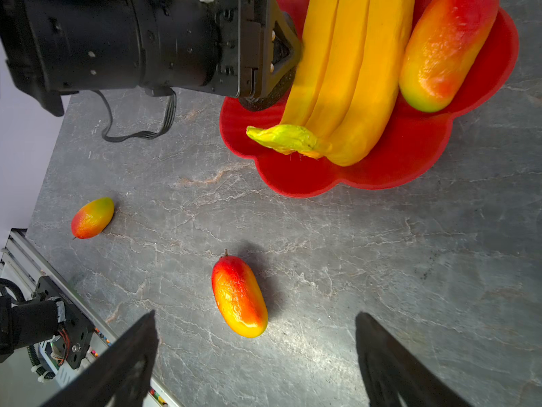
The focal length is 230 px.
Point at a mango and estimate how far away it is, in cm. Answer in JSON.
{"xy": [454, 26], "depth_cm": 15.5}
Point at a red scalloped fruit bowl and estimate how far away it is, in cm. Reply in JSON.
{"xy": [413, 141], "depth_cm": 18.1}
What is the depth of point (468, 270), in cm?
18.5
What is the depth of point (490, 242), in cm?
18.2
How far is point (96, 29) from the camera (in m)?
0.12
